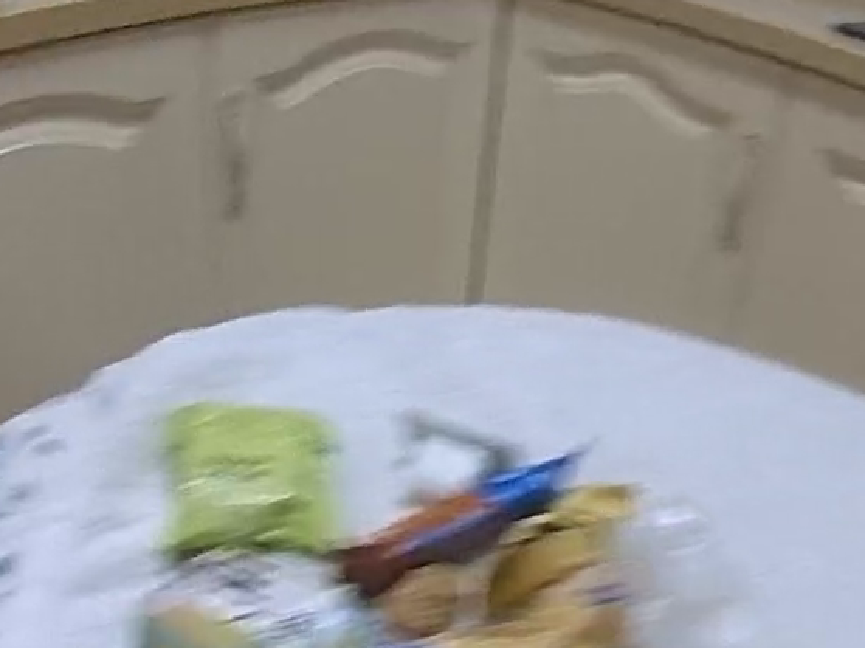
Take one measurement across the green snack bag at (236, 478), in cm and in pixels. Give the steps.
Real size: about 5.8 cm
Edge pixels: (171, 480), (329, 477)
Apparent size = sqrt((329 - 171)^2 + (480 - 477)^2) = 158 px
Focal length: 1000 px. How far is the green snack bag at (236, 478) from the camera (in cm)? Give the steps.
Distance = focal length * real size / apparent size = 1000 * 5.8 / 158 = 36.7 cm
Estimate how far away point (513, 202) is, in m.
1.360
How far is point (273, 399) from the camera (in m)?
0.405
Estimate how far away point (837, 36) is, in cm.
99.2
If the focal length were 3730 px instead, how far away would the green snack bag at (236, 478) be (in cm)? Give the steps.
Distance = focal length * real size / apparent size = 3730 * 5.8 / 158 = 136.9 cm
